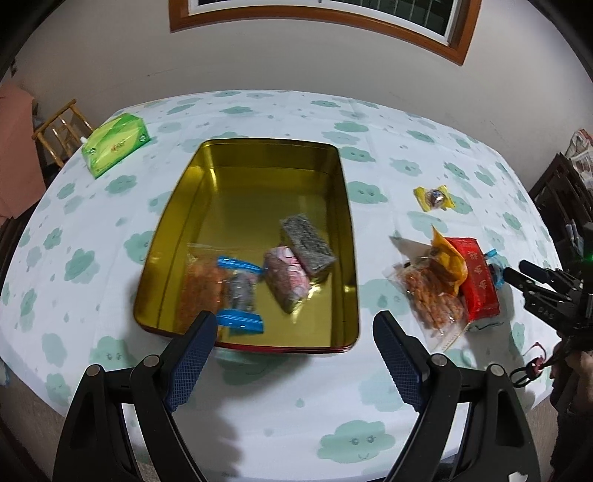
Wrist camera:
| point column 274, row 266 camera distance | 19.2 centimeters |
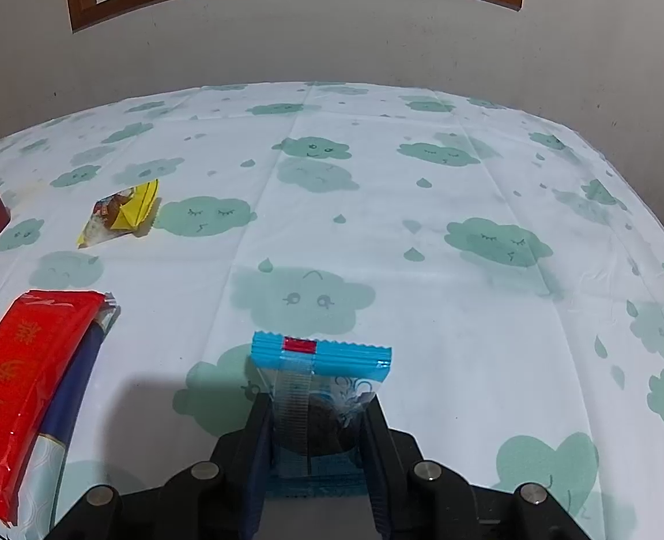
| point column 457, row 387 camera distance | 13.2 centimeters |
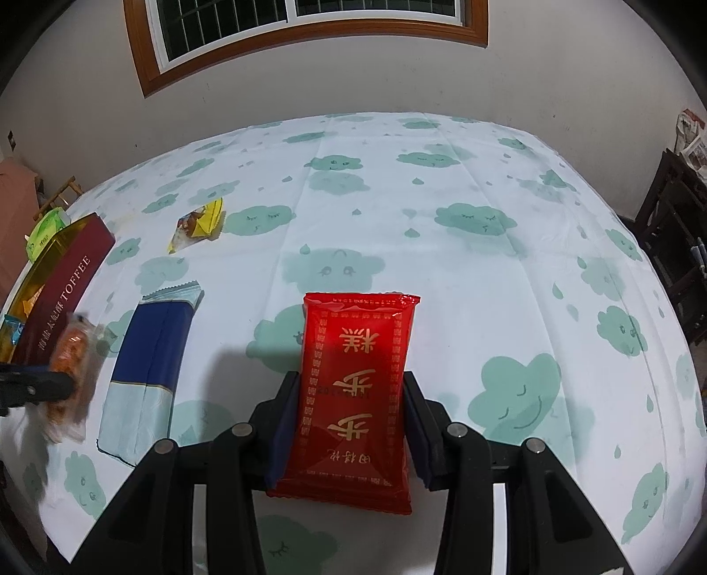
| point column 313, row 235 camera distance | 19.9 centimeters |
